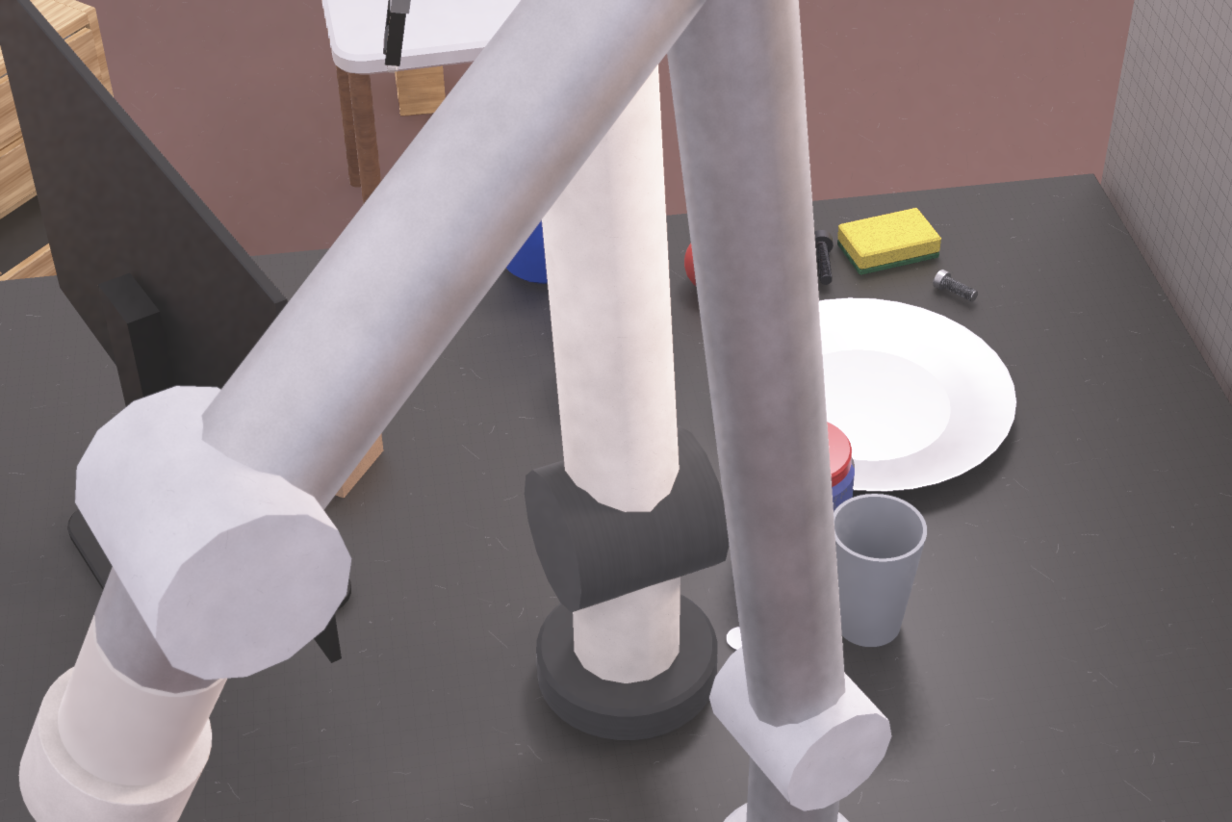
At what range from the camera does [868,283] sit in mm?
1886

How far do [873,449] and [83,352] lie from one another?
0.73 metres

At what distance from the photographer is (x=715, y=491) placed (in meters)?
1.38

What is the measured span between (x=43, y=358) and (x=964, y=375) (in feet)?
2.75

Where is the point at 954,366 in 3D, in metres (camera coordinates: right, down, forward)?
(0.305, -0.040, 1.777)

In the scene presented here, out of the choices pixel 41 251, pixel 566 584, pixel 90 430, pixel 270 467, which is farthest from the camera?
pixel 41 251

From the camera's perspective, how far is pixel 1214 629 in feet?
5.08

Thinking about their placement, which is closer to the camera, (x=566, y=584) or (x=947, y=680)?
(x=566, y=584)

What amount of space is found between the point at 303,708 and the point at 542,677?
0.18 m

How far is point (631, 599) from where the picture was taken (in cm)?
140.7

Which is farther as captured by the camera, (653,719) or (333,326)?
(653,719)

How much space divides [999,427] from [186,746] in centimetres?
100.3

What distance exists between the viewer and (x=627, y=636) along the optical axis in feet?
4.70

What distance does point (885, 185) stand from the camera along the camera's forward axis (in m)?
3.10

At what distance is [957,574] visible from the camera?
1.59m

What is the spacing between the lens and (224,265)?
122.6 cm

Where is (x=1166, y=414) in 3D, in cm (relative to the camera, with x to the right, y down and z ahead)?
(48.5, 0.3, 174.0)
